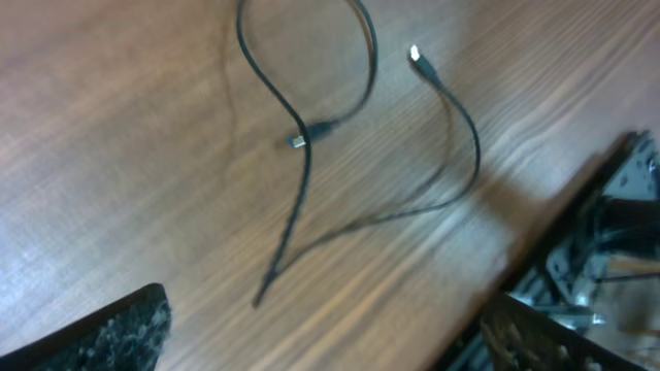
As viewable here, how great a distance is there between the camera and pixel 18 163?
0.214 metres

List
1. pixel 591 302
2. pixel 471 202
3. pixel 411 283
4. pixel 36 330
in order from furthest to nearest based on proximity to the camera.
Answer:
pixel 591 302
pixel 471 202
pixel 411 283
pixel 36 330

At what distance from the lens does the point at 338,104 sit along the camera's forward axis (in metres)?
0.290

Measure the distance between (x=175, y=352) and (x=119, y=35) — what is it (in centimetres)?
23.4

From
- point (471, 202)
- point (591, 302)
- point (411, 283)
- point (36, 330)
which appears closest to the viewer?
point (36, 330)

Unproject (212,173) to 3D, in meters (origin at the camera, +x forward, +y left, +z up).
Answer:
(0.256, 0.090, 0.010)

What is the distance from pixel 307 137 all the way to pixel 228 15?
111 mm

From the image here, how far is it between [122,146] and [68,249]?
78 mm

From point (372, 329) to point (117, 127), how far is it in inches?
10.48

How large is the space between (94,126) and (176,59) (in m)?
0.074

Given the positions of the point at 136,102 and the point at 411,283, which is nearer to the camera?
the point at 136,102

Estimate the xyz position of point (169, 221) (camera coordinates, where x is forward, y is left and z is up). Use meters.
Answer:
(0.246, 0.119, -0.026)

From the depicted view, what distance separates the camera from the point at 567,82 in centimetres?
38.8

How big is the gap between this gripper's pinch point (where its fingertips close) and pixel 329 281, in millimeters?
202

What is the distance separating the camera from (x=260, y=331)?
0.271m

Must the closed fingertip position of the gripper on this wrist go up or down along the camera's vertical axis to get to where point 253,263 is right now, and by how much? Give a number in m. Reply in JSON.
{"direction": "down", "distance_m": 0.028}

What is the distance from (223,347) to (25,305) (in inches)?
5.24

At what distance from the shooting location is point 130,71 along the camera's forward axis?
235 millimetres

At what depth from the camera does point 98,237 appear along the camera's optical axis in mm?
230

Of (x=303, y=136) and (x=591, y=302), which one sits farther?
(x=591, y=302)

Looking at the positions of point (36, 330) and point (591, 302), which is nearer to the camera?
point (36, 330)

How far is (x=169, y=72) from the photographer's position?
244 mm

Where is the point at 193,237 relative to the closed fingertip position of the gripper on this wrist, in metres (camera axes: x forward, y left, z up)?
(0.156, 0.103, -0.005)

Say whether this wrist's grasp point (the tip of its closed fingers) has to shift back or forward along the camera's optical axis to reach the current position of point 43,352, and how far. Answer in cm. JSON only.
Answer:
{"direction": "back", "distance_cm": 3.8}

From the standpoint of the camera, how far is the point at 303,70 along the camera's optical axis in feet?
0.914

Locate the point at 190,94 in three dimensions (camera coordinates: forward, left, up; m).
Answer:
(0.249, 0.105, 0.069)

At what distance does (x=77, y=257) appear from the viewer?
22.6cm
